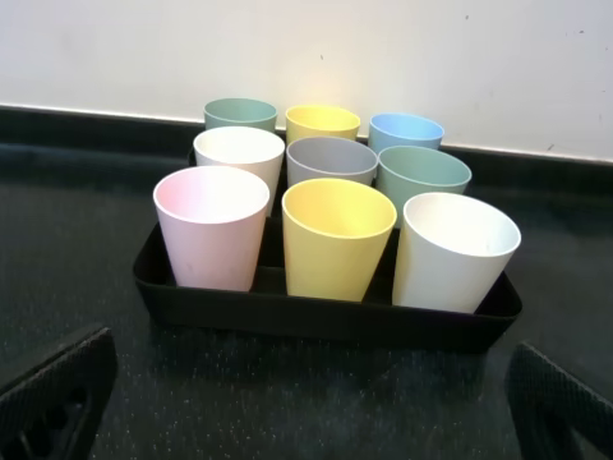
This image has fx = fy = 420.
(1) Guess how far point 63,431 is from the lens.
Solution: 8.1 cm
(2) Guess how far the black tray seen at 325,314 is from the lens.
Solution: 27.4 cm
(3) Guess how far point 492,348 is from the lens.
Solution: 30.4 cm
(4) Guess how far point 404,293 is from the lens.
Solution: 29.4 cm
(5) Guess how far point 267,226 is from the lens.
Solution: 33.4 cm
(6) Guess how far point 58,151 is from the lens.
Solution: 50.5 cm
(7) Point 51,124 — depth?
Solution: 49.7 cm
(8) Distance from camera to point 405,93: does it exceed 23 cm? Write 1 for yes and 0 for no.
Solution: 1
